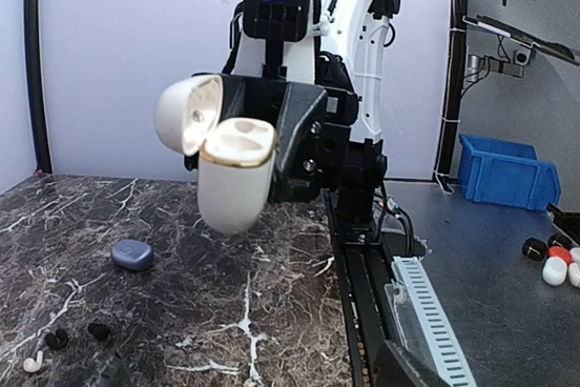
**Is there more horizontal room between the white stemmed earbud near (30, 366) and the left edge of the photo than between it and the right edge?**
no

**Suppose two grippers wait at opposite side edges of the image. Which one, left or right, has the shorter reach to the small blue-grey oval case near (131, 253)?**
left

